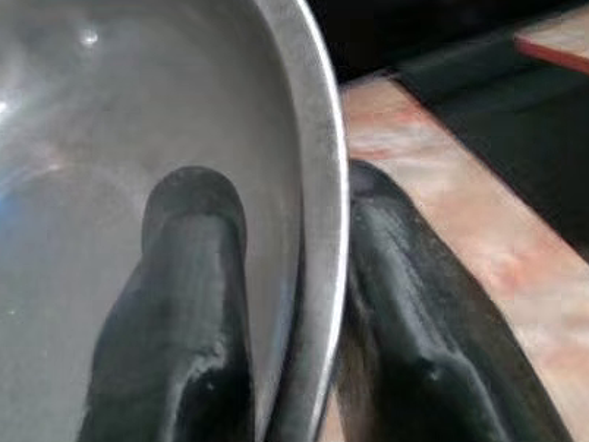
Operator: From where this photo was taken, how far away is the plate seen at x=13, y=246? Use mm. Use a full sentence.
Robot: The distance between the lens and the plate seen at x=13, y=246 is 164 millimetres.
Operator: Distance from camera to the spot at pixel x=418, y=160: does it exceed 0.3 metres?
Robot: Yes
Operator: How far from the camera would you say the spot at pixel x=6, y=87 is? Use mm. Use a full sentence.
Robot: The range from the camera to the spot at pixel x=6, y=87 is 182 millimetres.
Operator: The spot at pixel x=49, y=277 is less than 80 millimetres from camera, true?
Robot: No
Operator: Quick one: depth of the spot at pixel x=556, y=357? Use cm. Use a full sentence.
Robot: The z-distance from the camera to the spot at pixel x=556, y=357 is 27.2 centimetres.
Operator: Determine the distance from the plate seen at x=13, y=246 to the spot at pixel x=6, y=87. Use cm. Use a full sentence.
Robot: The straight-line distance between the plate seen at x=13, y=246 and the spot at pixel x=6, y=87 is 5.5 centimetres.
